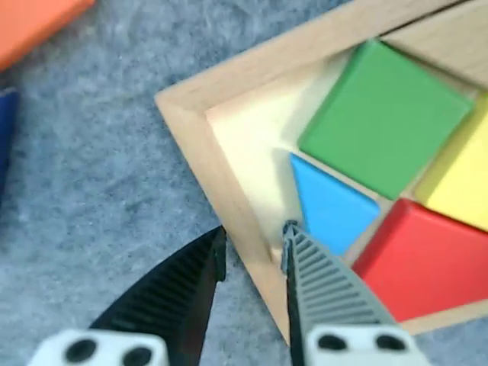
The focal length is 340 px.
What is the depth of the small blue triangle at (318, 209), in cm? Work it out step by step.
Real size ~ 2.0 cm
Endpoints: (306, 229), (338, 179)
Size in pixels = sqrt((338 - 306)**2 + (229 - 179)**2) = 59 px
Depth = focal length * real size / size in pixels = 340 * 2.0 / 59 = 11.5 cm
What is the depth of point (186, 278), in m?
0.099
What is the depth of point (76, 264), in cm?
13.5
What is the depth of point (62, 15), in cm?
8.9
